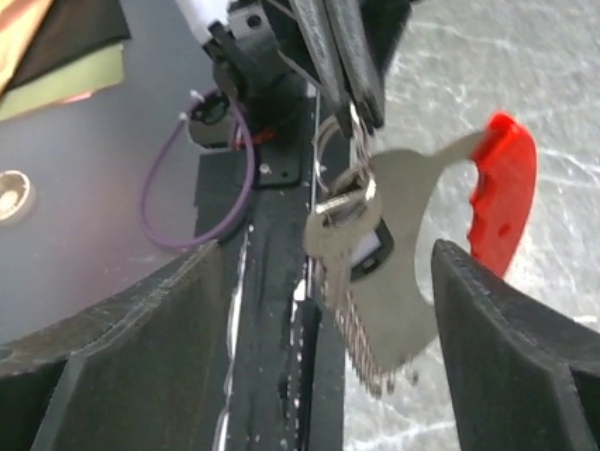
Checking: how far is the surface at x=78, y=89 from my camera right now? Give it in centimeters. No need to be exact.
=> Roughly 71 centimeters.
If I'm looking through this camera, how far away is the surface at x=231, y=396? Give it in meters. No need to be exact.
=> I'd say 0.50 meters.
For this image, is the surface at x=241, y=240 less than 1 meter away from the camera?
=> yes
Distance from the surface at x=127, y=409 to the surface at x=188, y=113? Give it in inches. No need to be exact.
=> That's roughly 23 inches.
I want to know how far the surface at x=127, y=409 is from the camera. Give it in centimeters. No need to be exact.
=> Maybe 9 centimeters.
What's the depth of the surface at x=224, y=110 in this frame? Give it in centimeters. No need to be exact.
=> Estimated at 63 centimeters.
